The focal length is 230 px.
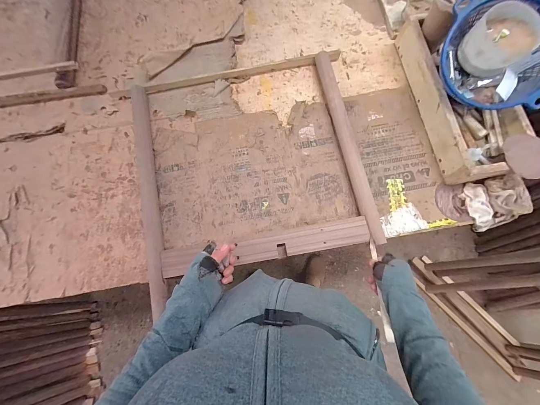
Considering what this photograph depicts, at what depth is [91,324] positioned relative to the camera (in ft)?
4.090

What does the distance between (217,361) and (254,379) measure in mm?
42

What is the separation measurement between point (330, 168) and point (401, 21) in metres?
0.536

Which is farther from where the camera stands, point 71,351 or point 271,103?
point 71,351

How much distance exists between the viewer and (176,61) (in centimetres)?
70.1

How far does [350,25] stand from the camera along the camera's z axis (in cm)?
73.9

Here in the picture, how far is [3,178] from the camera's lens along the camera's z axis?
623mm

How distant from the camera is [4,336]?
835 millimetres

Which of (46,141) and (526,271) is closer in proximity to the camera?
(46,141)

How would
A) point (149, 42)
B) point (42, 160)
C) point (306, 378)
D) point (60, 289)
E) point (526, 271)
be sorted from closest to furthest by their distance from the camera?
point (306, 378) → point (60, 289) → point (42, 160) → point (149, 42) → point (526, 271)

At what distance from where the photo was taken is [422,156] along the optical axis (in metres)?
0.639

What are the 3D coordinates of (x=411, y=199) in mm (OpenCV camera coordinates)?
(382, -9, 618)

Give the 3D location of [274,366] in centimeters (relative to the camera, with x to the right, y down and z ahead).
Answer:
(0.4, 15.8, 22.0)

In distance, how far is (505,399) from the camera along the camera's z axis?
1168 millimetres

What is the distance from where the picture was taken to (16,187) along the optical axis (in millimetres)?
621

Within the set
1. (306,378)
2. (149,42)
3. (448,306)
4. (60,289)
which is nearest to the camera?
(306,378)

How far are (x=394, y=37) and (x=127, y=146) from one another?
0.877 m

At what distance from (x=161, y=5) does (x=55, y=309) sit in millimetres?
1361

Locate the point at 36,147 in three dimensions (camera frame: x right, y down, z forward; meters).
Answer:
(-0.664, -0.156, 0.650)

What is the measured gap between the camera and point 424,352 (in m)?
0.355

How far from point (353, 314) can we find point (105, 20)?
3.577 ft

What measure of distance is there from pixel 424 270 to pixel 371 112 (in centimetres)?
108.0

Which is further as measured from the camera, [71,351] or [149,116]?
[71,351]
